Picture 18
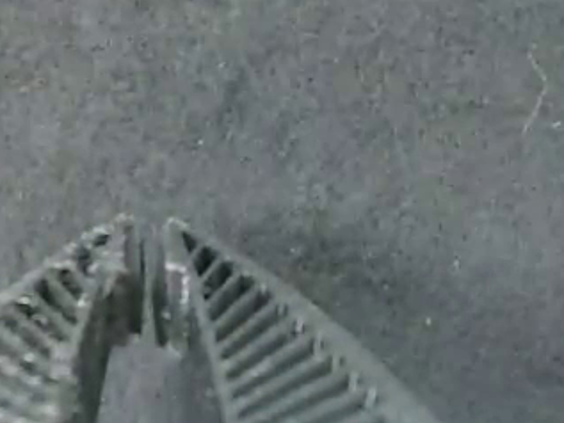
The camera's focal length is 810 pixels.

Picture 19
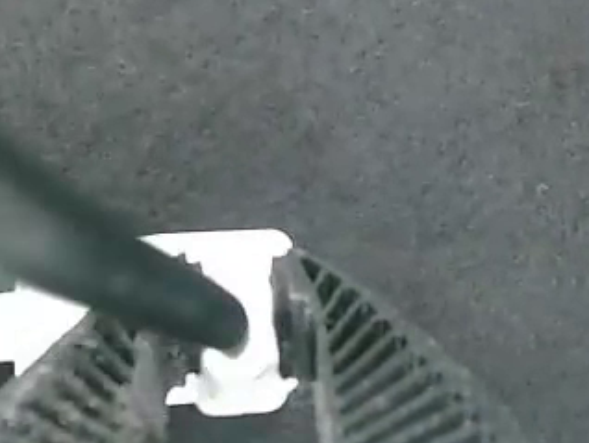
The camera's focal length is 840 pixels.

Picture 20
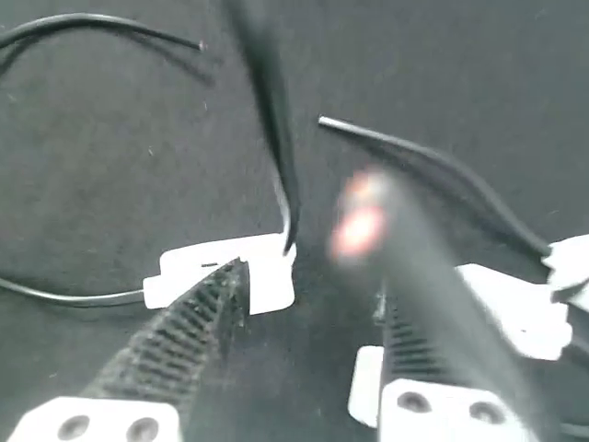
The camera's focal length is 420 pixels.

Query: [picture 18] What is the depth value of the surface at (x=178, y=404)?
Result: 13.5 centimeters.
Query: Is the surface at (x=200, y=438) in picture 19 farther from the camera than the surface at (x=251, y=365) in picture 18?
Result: Yes.
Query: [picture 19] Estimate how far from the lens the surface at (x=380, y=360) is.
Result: 10.4 centimeters.
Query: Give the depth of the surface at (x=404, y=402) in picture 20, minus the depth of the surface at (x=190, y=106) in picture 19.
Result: -9.0 centimeters.
